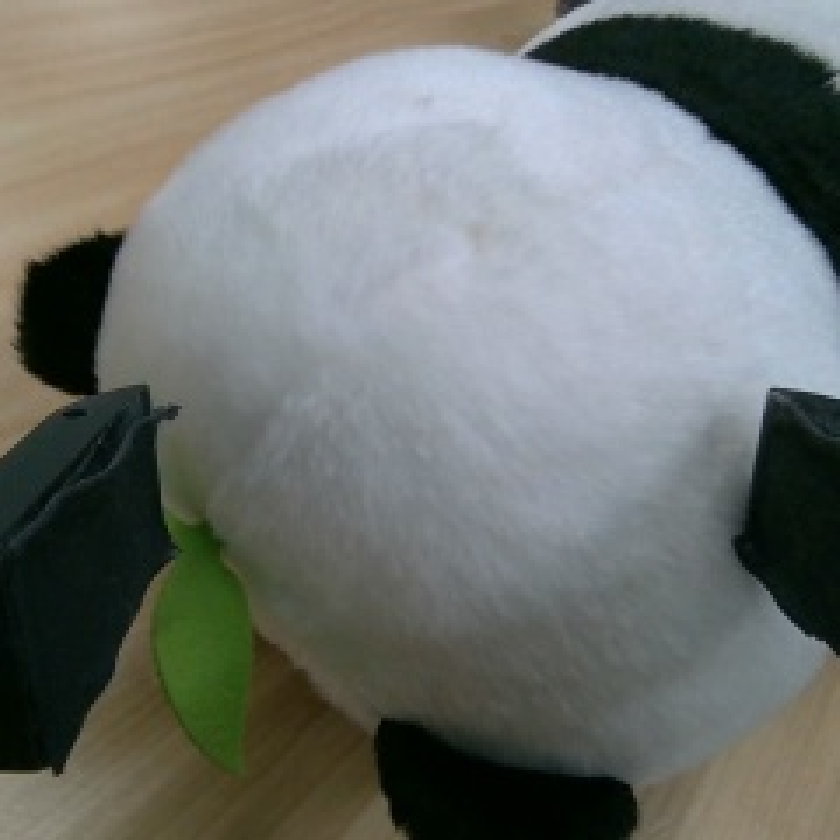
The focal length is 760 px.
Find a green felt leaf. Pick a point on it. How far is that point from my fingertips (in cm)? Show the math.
Where the fingertips would meet: at (446, 434), depth ≈ 11.2 cm
Green felt leaf: at (208, 645), depth ≈ 10.7 cm
Forward = object depth − fingertip depth = 10.7 − 11.2 = -0.5 cm
Right of the fingertips ≈ -3.4 cm
Down from the fingertips ≈ 3.0 cm
Straight-line distance = √(forward² + right² + down²) = √((-0.5)² + (-3.4)² + 3.0²) = 4.6 cm
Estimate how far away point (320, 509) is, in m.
0.108
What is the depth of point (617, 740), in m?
0.111
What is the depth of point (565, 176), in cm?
11.3
